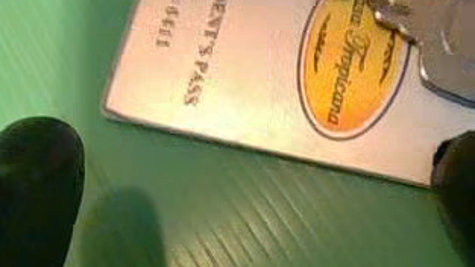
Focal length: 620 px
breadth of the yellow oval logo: 0.8 inches
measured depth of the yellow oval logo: 4.5 inches
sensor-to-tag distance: 4.7 inches
